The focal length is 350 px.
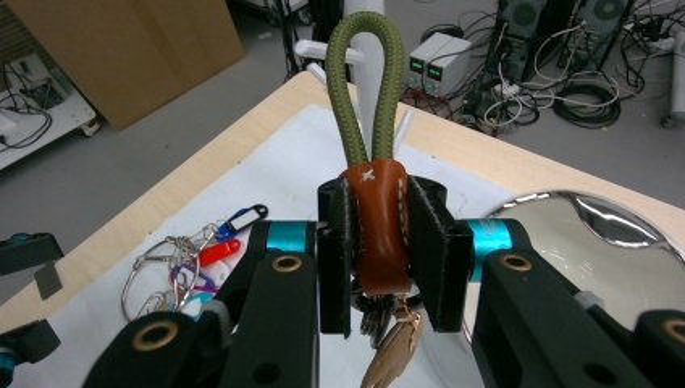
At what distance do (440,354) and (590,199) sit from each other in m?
0.149

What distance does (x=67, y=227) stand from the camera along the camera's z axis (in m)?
1.353

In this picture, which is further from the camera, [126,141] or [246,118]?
[126,141]

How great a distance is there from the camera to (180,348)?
51 millimetres

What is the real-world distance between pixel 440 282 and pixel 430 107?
4.704 ft

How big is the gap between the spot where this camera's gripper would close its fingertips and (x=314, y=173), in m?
0.299

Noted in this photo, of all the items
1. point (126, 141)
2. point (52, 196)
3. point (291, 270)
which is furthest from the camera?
point (126, 141)

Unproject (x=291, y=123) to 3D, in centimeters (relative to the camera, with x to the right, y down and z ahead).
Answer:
(-6.7, -9.3, 46.9)

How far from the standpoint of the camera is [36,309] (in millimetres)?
374

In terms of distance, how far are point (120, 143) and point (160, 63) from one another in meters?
0.415

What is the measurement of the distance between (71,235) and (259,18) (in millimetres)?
1591

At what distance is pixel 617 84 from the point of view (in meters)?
1.328

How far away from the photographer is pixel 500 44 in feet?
4.452

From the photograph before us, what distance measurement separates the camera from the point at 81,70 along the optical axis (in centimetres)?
145.1

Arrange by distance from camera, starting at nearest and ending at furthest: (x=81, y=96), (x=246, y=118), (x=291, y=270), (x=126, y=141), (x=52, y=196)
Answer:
(x=291, y=270) → (x=246, y=118) → (x=52, y=196) → (x=126, y=141) → (x=81, y=96)

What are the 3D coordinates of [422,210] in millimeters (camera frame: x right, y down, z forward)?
(20, 4, 87)

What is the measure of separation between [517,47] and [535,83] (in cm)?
15.8

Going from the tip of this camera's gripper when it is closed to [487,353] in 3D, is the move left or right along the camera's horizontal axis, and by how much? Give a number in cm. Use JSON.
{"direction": "right", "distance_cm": 2.0}

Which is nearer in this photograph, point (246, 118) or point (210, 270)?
point (210, 270)

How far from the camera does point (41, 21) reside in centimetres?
128.6

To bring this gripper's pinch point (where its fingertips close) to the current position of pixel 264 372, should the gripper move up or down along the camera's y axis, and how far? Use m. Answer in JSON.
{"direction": "down", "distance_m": 0.018}

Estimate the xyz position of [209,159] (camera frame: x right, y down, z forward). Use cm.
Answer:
(-18.2, -4.7, 48.0)

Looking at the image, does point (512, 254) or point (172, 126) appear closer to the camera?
point (512, 254)

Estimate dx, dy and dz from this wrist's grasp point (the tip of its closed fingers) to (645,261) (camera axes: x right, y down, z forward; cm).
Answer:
(16.1, 3.1, 8.2)

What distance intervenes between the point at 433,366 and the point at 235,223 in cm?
23.3

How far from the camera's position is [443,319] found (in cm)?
7.9

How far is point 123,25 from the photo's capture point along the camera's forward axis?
145.5 cm
